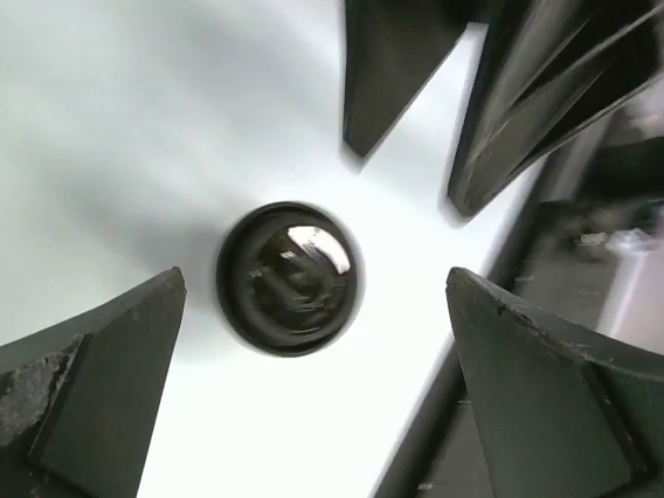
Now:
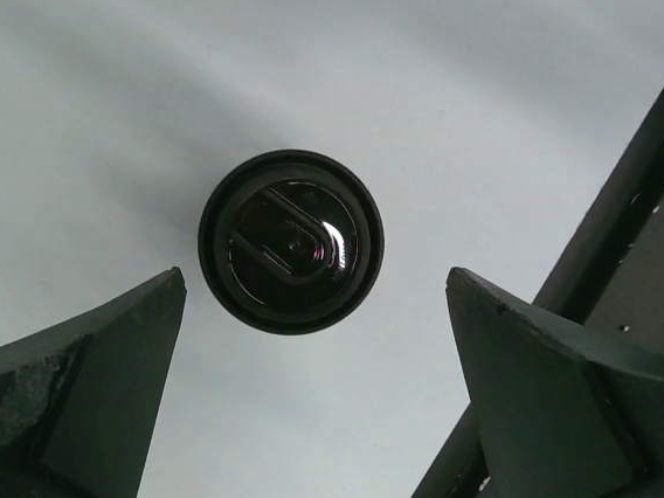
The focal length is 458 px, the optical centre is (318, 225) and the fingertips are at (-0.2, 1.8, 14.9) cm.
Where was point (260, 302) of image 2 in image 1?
[270, 325]
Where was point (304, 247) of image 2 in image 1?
[309, 278]
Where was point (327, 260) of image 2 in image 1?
[328, 288]
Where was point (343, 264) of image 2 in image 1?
[339, 293]
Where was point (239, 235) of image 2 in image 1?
[256, 266]
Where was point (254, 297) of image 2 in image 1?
[266, 321]
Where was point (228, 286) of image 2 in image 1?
[245, 312]
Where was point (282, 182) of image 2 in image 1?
[292, 225]
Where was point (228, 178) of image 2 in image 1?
[243, 222]
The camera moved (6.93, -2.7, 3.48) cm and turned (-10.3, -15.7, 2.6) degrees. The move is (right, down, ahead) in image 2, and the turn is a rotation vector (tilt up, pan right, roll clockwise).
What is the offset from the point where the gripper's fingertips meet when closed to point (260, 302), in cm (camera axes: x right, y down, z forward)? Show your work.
Match in image 1: (270, 325)
Lens distortion: small
With the camera's turn undone = (270, 325) rotated by (10.3, 15.7, -2.6) degrees = (399, 240)
Parallax in x = 399 − 260 = 139 px
Pixels from centre = 399 − 318 = 81 px
Depth = (focal length × move right − pixels from centre × move ahead) ÷ parallax = (458 × 6.93 − 81 × 3.48) ÷ 139 = (3173.94 − 281.88) ÷ 139 = 2892.06 ÷ 139 = 20.8 cm
Right of the camera = (x − centre x) × depth ÷ focal length = (260 − 318) × 20.8 ÷ 458 = -2.6 cm
Down from the camera = (y − centre y) × depth ÷ focal length = (302 − 225) × 20.8 ÷ 458 = 3.5 cm
From the fingertips = (right, down, depth) − fingertips = (-2.6, 3.5, 20.8) − (-0.2, 1.8, 14.9) = (-2.4, 1.7, 5.9) cm
Is that point where the fingertips would close? no
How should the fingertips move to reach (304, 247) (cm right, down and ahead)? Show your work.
Match in image 1: (309, 278)
Lens distortion: small
With the camera's turn undone = (309, 278) rotated by (10.3, 15.7, -2.6) degrees = (438, 193)
Parallax in x = 438 − 304 = 134 px
Pixels from centre = 438 − 318 = 120 px
Depth = (focal length × move right − pixels from centre × move ahead) ÷ parallax = (458 × 6.93 − 120 × 3.48) ÷ 134 = (3173.94 − 417.6) ÷ 134 = 2756.34 ÷ 134 = 20.6 cm
Right of the camera = (x − centre x) × depth ÷ focal length = (304 − 318) × 20.6 ÷ 458 = -0.6 cm
Down from the camera = (y − centre y) × depth ÷ focal length = (247 − 225) × 20.6 ÷ 458 = 1.0 cm
From the fingertips = (right, down, depth) − fingertips = (-0.6, 1.0, 20.6) − (-0.2, 1.8, 14.9) = (-0.4, -0.8, 5.7) cm
Is that point where the fingertips would close? no
